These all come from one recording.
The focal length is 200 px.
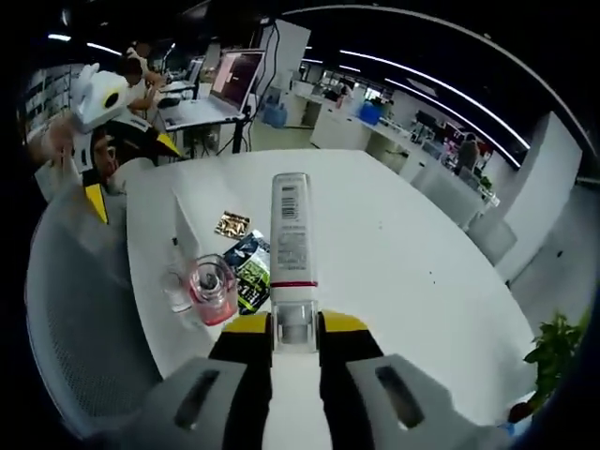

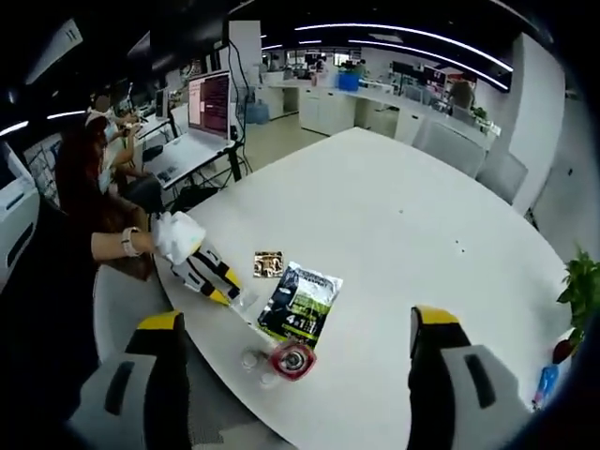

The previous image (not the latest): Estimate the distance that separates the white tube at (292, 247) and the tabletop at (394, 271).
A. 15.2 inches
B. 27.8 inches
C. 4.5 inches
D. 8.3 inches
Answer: A
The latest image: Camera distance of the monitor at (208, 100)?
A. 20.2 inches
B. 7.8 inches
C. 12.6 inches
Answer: A
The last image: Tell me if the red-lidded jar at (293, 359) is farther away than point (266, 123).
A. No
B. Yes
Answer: A
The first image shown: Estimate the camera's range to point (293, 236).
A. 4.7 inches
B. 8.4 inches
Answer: A
